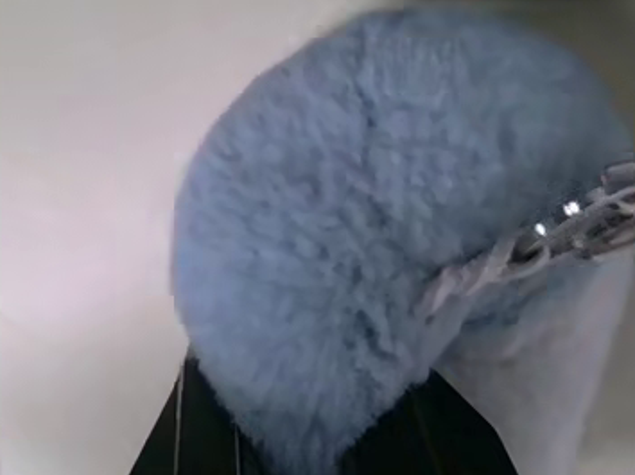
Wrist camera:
Estimate the real-world distance between pixel <275, 241> and pixel <51, 255>.
[A] 8.1 centimeters
[B] 15.0 centimeters
[C] 4.3 centimeters
[D] 28.0 centimeters

A

How far is pixel <217, 377> from where the picture was taken?
[A] 6.8 centimeters
[B] 12.1 centimeters

A

depth check: pixel <47, 43> vs pixel <201, 364>, which is farther
[A] pixel <47, 43>
[B] pixel <201, 364>

A

